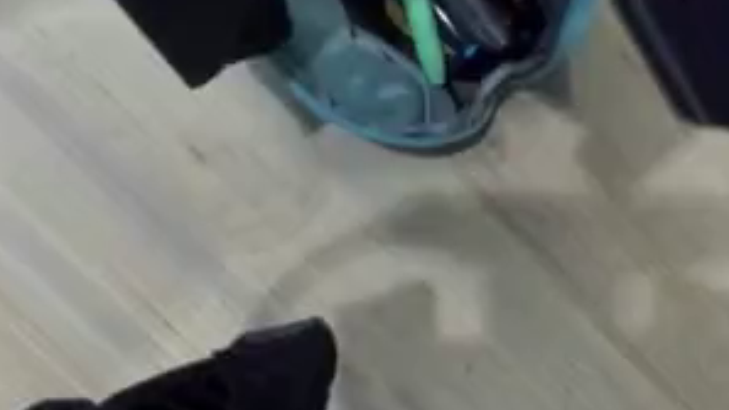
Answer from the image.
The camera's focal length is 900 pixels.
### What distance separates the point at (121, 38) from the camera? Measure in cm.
41 cm

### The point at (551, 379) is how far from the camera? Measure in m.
0.40 m

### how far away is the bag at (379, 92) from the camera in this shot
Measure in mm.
338 mm

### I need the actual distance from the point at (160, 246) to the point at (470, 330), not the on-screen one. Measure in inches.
5 in

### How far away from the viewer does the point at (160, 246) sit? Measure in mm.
412 mm

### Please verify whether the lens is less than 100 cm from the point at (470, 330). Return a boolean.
True

